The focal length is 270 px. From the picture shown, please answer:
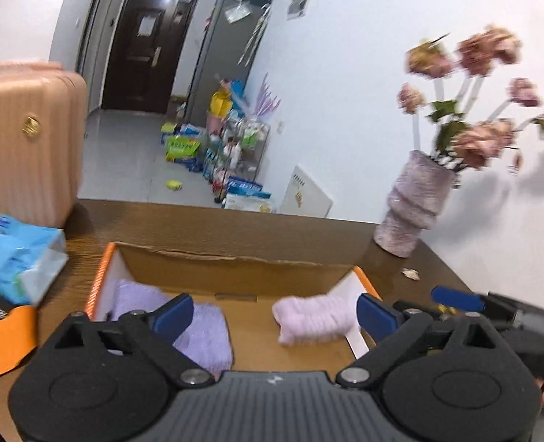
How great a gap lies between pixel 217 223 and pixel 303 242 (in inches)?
6.65

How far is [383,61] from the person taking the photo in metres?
0.943

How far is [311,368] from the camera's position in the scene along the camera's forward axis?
0.941 feet

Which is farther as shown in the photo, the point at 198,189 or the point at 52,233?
the point at 198,189

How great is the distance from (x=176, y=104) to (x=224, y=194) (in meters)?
2.755

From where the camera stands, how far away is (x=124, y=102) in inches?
141.95

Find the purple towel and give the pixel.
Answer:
(204,333)

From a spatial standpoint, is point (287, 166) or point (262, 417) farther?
point (287, 166)

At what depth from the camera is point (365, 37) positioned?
1032 mm

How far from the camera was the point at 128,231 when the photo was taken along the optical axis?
401 millimetres

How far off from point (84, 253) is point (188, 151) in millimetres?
2396

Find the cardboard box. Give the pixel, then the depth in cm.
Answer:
(241, 271), 33.6 cm

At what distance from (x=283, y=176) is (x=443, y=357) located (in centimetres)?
166.4

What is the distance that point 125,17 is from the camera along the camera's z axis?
2.843m

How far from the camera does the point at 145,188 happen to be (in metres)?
2.006

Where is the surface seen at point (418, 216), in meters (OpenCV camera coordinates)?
(0.321, -0.011, 0.540)

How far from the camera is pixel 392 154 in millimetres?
927

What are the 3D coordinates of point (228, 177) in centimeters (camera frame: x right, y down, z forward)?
(-32.4, -32.7, 202.3)
